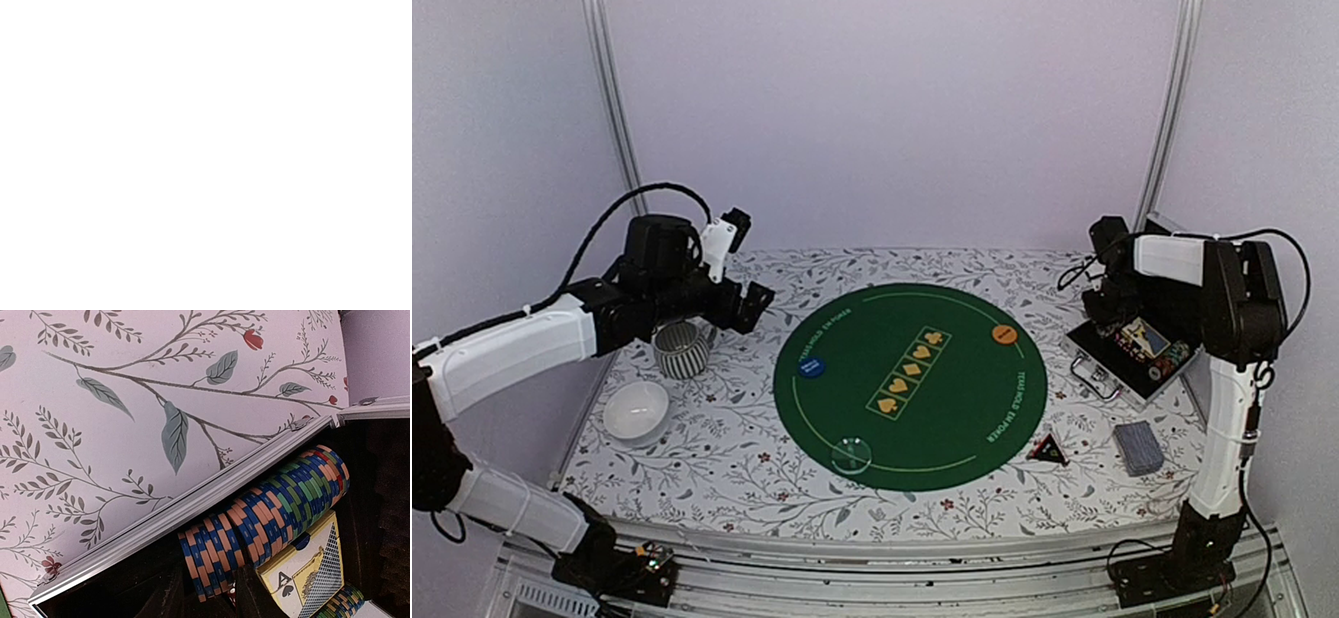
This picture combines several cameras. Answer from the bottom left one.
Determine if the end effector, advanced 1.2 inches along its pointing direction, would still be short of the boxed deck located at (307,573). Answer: no
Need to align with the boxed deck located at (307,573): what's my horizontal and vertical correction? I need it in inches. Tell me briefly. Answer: The offset is 2.7 inches to the right and 1.3 inches down.
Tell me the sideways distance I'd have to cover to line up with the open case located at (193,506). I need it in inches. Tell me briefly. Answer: About 0.3 inches to the left, I think.
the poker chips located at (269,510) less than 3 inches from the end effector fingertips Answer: yes
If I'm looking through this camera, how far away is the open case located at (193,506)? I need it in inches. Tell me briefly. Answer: 3.9 inches, roughly.
